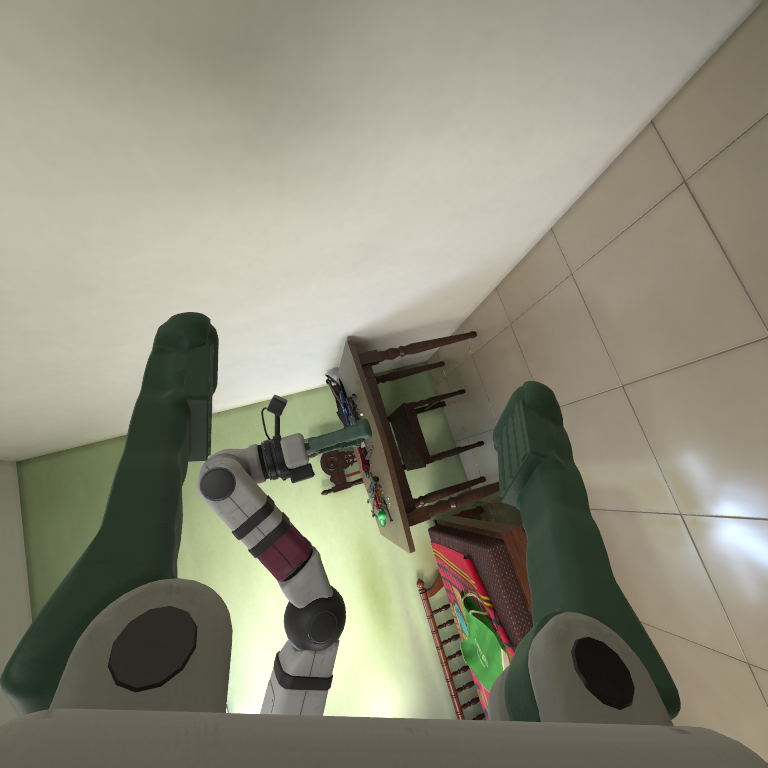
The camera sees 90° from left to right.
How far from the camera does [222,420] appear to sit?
255.2 centimetres

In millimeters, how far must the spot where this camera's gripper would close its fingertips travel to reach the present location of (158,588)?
92

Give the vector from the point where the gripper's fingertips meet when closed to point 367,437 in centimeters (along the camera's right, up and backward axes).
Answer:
(-2.0, -8.1, -43.6)

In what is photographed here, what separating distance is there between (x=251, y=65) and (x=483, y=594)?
205.1 centimetres

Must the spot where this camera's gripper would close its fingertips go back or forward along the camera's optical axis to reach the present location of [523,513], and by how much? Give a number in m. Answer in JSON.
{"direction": "back", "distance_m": 0.028}

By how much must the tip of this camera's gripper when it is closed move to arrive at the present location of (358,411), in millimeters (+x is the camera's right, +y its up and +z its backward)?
(-134, -150, -1934)

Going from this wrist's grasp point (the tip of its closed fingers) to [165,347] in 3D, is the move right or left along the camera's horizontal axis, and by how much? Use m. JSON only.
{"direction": "left", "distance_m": 0.055}

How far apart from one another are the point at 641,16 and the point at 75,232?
124.4cm

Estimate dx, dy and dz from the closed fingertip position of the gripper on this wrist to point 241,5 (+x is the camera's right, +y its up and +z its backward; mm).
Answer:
(-199, 541, -407)

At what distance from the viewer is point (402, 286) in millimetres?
1574

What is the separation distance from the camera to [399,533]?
1.83m

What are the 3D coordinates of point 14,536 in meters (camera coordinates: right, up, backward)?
(-2.047, -0.845, -2.104)

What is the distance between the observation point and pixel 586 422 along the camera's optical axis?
154.5cm

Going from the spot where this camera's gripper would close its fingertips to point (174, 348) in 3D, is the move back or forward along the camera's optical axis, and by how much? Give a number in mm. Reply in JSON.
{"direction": "back", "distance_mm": 31}

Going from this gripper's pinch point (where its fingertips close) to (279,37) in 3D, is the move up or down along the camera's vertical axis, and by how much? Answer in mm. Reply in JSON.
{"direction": "up", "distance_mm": 542}

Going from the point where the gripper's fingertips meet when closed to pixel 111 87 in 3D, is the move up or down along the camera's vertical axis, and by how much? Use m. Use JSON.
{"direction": "up", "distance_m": 0.461}

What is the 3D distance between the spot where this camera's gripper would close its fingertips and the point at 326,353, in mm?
1983

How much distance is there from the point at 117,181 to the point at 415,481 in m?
2.36

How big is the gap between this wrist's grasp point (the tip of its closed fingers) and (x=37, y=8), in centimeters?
73.5

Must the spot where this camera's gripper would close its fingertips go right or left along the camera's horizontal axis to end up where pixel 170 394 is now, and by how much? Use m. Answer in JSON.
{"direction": "left", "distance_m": 0.045}
